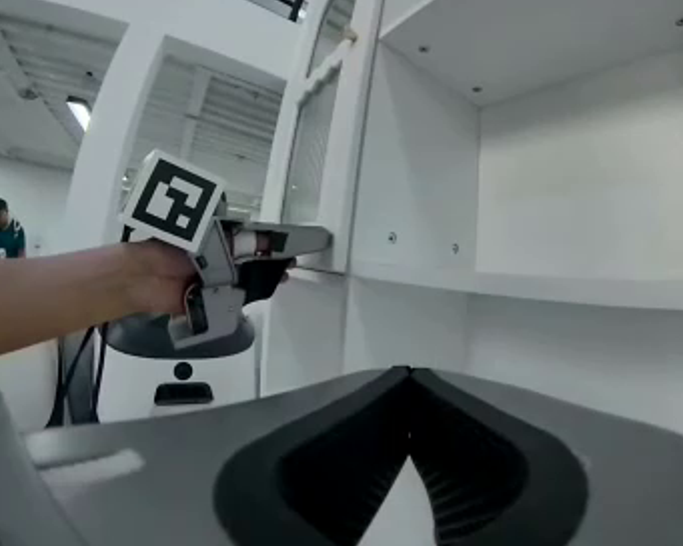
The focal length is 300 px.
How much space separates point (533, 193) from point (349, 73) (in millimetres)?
315

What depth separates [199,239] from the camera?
0.777 ft

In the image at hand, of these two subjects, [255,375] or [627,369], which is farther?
[255,375]

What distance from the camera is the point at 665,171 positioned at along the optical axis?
0.211 m

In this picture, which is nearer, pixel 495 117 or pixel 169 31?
pixel 495 117

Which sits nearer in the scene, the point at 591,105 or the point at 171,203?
the point at 171,203

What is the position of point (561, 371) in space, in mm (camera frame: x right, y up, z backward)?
(289, -146, -340)

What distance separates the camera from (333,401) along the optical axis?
0.088 metres

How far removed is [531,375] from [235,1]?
2.164 metres

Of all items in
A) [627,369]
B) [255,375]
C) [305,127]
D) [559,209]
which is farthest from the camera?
[255,375]

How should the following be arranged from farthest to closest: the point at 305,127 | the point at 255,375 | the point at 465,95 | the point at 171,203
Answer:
the point at 255,375, the point at 305,127, the point at 465,95, the point at 171,203

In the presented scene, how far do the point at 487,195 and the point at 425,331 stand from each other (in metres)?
0.239

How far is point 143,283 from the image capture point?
0.243m

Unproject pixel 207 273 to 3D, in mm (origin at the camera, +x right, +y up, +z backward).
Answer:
(-112, -2, -253)

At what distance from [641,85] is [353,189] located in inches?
15.92

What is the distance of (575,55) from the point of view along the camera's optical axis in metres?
0.254

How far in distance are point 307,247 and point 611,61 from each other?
46.4 centimetres

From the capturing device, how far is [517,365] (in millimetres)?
399

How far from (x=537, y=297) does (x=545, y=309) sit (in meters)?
0.261

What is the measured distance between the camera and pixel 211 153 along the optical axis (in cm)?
322.1

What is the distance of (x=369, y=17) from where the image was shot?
32.9 centimetres

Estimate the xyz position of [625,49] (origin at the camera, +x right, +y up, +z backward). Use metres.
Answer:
(0.346, 0.276, -0.207)

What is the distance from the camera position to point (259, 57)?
1.496 m
